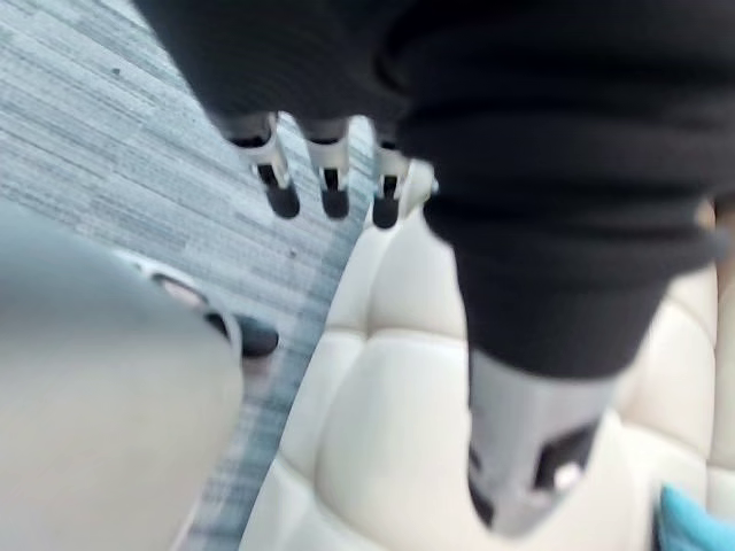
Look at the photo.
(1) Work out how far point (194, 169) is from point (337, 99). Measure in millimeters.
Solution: 566 millimeters.
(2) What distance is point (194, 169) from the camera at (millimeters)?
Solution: 546 millimeters.
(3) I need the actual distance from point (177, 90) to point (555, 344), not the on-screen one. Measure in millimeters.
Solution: 678 millimeters.
